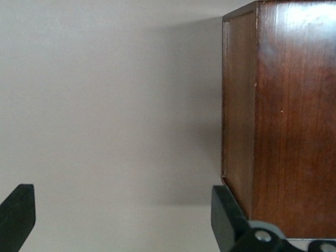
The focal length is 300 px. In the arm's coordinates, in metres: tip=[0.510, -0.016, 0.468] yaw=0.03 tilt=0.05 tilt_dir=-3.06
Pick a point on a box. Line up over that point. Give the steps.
Box: pixel (310, 115)
Going straight down, the gripper lands at: (149, 96)
Error right in the picture ≈ 0.230 m
Error up in the picture ≈ -0.004 m
Picture right, in the arm's axes = (cos(yaw), sin(yaw)) = (cos(0.03), sin(0.03)) = (1.000, 0.030)
Picture up, in the arm's axes = (-sin(yaw), cos(yaw)) = (-0.030, 1.000)
Move = error right · picture right + error up · picture up = 0.230 · (1.000, 0.030) + (-0.004) · (-0.030, 1.000) = (0.230, 0.003) m
Goal = tip + move = (0.510, -0.016) + (0.230, 0.003) = (0.740, -0.013) m
Distance to move = √(0.230² + 0.003²) = 0.230 m
Lined up to begin with (within 0.02 m)? 0.230 ≥ 0.02, so no
